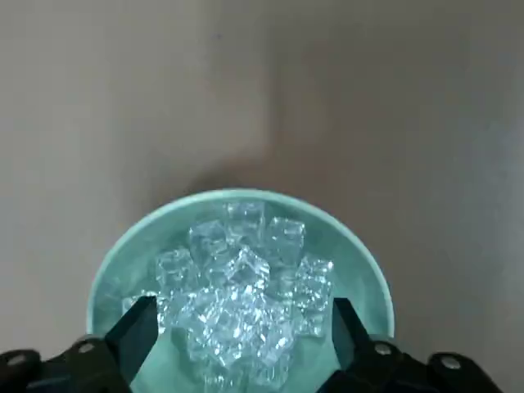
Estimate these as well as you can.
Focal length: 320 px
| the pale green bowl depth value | 17.0 centimetres |
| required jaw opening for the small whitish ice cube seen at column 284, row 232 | 2.0 centimetres |
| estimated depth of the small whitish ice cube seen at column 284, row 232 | 16.0 centimetres |
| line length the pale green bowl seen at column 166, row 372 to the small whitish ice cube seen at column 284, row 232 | 10.0 centimetres |
